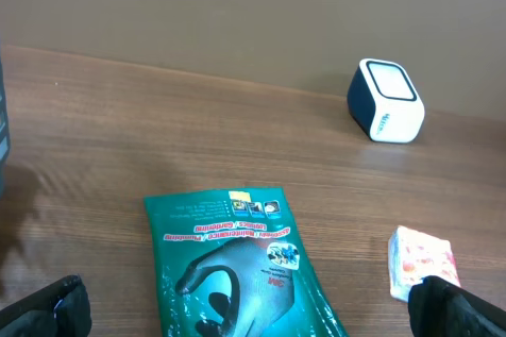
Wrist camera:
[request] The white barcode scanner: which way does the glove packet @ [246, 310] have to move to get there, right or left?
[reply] right
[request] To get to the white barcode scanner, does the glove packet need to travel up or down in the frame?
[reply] up
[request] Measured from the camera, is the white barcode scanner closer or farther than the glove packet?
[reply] farther
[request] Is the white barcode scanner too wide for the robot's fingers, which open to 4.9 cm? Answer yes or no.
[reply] yes
